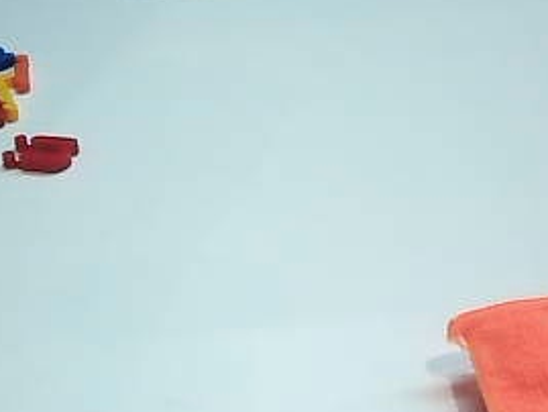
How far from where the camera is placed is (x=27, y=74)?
1.522 feet

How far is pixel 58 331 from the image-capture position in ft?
1.01

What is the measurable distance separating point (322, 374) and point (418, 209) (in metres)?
0.10

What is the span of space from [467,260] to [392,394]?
0.252ft

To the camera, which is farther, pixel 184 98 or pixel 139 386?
pixel 184 98

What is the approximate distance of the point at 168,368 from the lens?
0.29 meters

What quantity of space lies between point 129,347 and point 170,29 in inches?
10.29

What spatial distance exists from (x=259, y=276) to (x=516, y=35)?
24.6 centimetres

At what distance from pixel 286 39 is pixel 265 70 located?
37mm

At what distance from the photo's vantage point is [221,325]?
0.31 metres

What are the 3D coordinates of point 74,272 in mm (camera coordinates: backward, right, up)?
(-336, -73, -24)

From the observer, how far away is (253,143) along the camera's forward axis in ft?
1.35

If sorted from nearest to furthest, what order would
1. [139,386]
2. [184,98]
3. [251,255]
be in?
[139,386]
[251,255]
[184,98]

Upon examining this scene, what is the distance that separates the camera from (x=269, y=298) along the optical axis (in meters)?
0.32

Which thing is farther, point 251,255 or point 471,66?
point 471,66

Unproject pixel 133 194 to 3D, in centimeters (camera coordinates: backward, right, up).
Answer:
(-37.8, -5.8, 0.5)

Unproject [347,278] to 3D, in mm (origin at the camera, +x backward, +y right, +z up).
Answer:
(-332, 26, -26)

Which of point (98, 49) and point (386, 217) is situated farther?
point (98, 49)

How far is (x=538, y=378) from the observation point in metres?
0.26

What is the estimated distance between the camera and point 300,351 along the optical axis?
0.30 metres

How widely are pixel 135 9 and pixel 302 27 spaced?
0.329ft

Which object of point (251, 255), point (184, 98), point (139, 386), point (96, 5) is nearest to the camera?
point (139, 386)

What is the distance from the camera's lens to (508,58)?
481 mm
